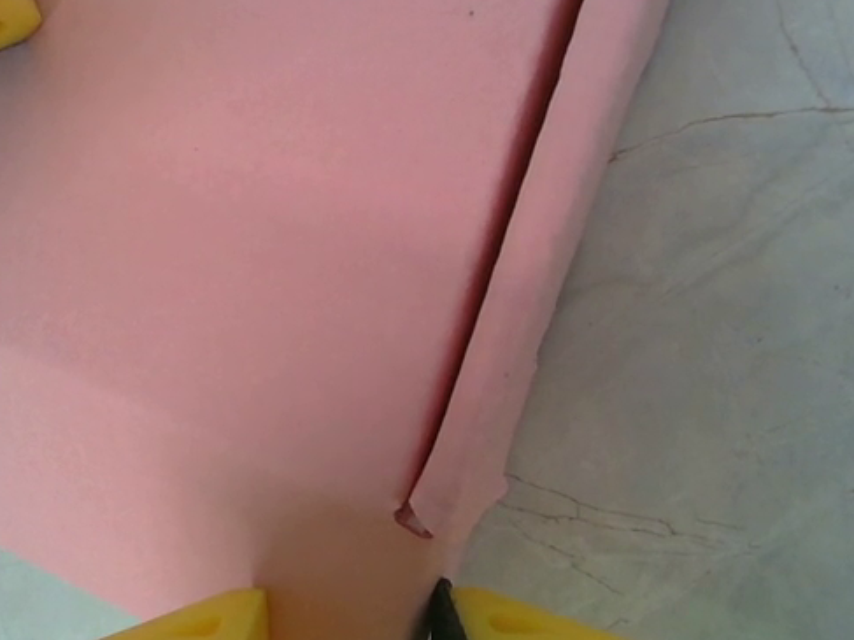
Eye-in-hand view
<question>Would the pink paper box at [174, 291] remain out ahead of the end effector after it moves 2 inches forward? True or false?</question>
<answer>false</answer>
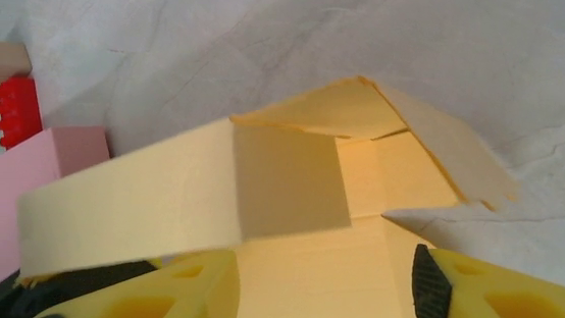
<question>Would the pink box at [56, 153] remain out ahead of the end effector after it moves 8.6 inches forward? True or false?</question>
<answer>false</answer>
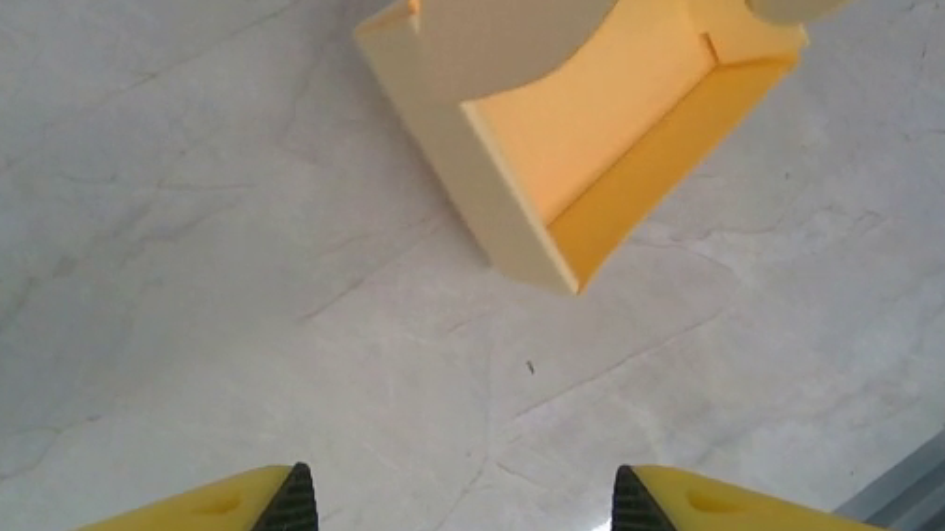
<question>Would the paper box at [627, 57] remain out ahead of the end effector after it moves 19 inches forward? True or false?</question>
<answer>false</answer>
